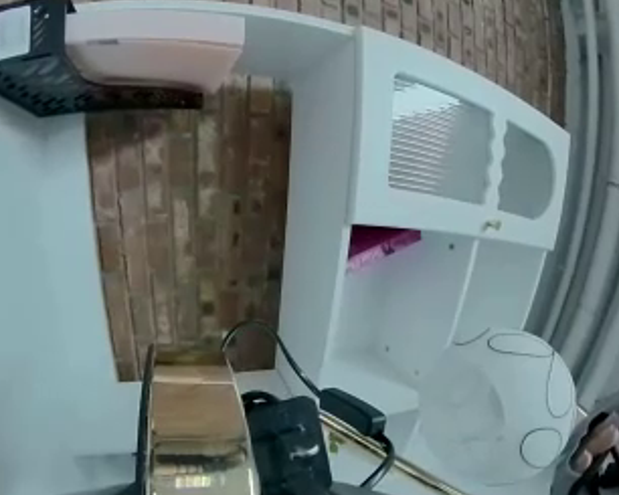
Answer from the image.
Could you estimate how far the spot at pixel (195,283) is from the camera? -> ~0.725 m
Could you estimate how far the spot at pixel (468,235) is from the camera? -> ~0.610 m
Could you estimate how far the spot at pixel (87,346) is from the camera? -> ~0.533 m
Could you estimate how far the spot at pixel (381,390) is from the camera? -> ~0.701 m
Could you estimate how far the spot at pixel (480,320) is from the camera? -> ~0.936 m
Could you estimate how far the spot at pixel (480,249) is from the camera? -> ~0.965 m
